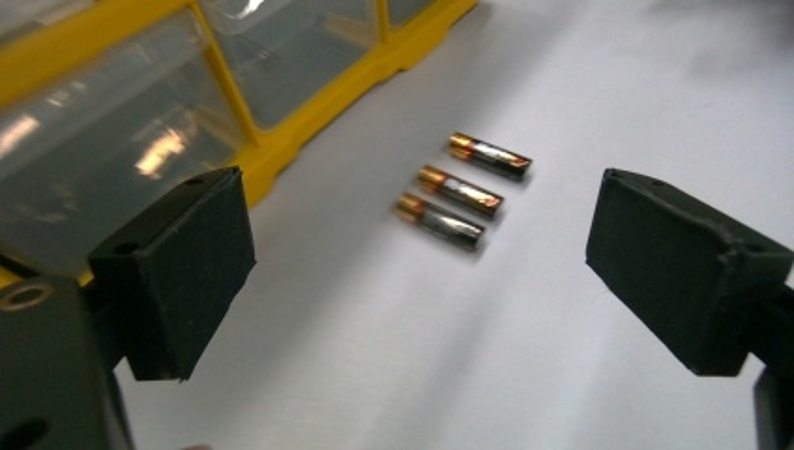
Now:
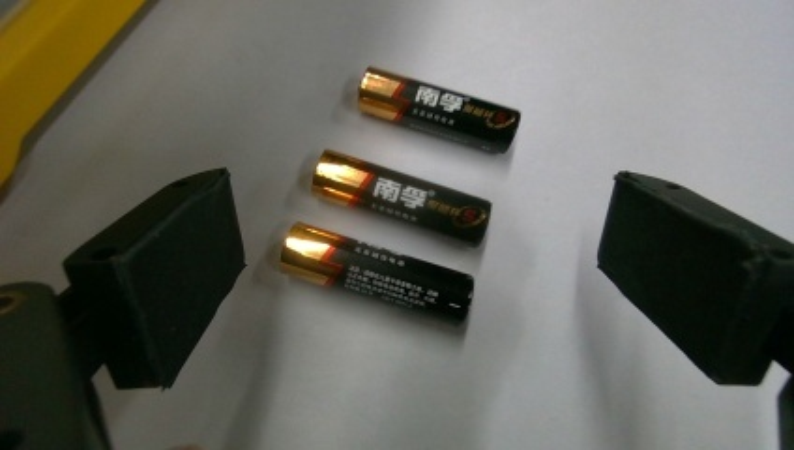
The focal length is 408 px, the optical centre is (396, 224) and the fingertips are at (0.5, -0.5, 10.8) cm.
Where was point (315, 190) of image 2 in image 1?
[418, 183]
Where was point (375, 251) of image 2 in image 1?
[438, 208]
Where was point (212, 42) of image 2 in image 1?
[384, 116]
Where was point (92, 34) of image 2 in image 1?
[334, 108]
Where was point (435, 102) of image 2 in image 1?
[485, 150]
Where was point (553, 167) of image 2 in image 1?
[551, 193]
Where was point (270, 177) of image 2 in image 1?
[397, 178]
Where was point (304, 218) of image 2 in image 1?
[409, 192]
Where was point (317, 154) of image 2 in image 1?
[421, 167]
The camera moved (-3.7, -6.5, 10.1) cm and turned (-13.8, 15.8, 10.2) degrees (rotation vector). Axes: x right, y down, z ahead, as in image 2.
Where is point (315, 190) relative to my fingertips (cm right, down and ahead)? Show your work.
Same point in image 1: (418, 183)
Lens distortion: small
Corrected for the turn = (418, 183) rotated by (13.8, -15.8, -10.2) degrees = (284, 84)
Shift in y = 84 - 190 = -106 px
Pixels from centre = 84 - 224 = -140 px
Depth = (focal length × move down - pixels from centre × move ahead) / shift = (408 × (-6.5) - (-140) × 10.1) / (-106) = (-2652 - (-1414)) / (-106) = -1238 / (-106) = 11.7 cm
Right of the camera = (x - centre x) × depth / focal length = (315 - 396) × 11.7 / 408 = -2.3 cm
Down from the camera = (y - centre y) × depth / focal length = (190 - 224) × 11.7 / 408 = -1.0 cm
From the fingertips = (right, down, depth) - fingertips = (-2.3, -1.0, 11.7) - (0.5, -0.5, 10.8) = (-2.8, -0.5, 0.9) cm
If I closed now, would that point be between the fingertips? maybe
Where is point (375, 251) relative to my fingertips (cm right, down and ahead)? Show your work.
Same point in image 1: (438, 208)
Lens distortion: small
Corrected for the turn = (438, 208) rotated by (13.8, -15.8, -10.2) degrees = (311, 108)
Shift in y = 108 - 251 = -143 px
Pixels from centre = 108 - 224 = -116 px
Depth = (focal length × move down - pixels from centre × move ahead) / shift = (408 × (-6.5) - (-116) × 10.1) / (-143) = (-2652 - (-1171.6)) / (-143) = -1480.4 / (-143) = 10.4 cm
Right of the camera = (x - centre x) × depth / focal length = (375 - 396) × 10.4 / 408 = -0.5 cm
Down from the camera = (y - centre y) × depth / focal length = (251 - 224) × 10.4 / 408 = 0.7 cm
From the fingertips = (right, down, depth) - fingertips = (-0.5, 0.7, 10.4) - (0.5, -0.5, 10.8) = (-1.0, 1.2, -0.4) cm
If I closed now, would that point be between the fingertips? yes
